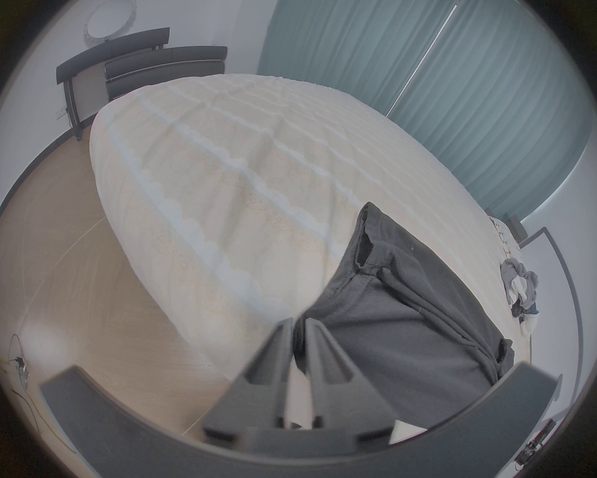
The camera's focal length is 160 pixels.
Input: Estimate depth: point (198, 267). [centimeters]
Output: 9.6 cm.
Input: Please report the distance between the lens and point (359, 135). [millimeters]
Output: 330 mm.
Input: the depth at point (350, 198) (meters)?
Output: 0.179 m.
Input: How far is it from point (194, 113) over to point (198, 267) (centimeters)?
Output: 23.7 cm.
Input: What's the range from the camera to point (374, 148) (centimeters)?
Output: 31.3 cm.
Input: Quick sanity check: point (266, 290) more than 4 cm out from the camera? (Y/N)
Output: Y.
